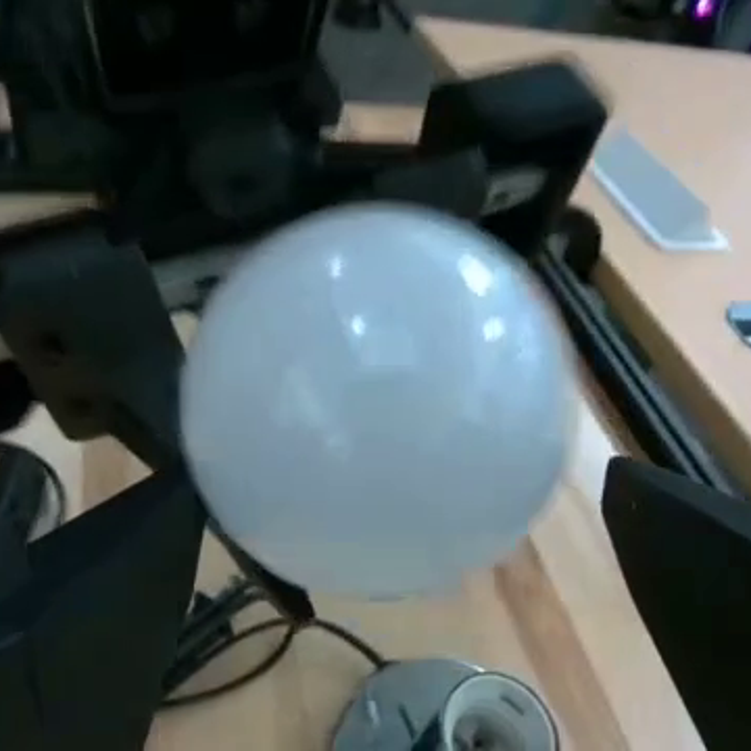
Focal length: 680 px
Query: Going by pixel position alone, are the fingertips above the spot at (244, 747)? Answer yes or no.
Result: Yes.
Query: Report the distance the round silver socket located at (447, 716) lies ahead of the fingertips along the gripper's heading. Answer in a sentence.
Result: I'd say 6.9cm.
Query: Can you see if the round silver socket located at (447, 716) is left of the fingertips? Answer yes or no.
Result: No
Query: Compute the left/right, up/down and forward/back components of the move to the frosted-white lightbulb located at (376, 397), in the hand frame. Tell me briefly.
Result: Estimate: 0.8cm left, 2.0cm up and 0.9cm back.
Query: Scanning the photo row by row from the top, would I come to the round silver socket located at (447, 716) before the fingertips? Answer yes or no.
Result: No.
